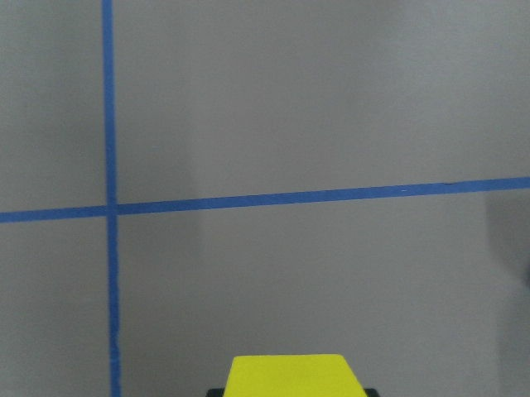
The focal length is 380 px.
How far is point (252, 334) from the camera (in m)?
0.343
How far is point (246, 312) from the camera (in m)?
0.344
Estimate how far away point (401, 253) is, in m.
0.339
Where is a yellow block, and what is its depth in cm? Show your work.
Position in the image: (315, 375)
Edge pixels: (228, 375), (354, 375)
Apparent size = 354 - 228 = 126 px
True size ≈ 4.8 cm
Depth = focal length * true size / apparent size = 380 * 4.8 / 126 = 14.5 cm
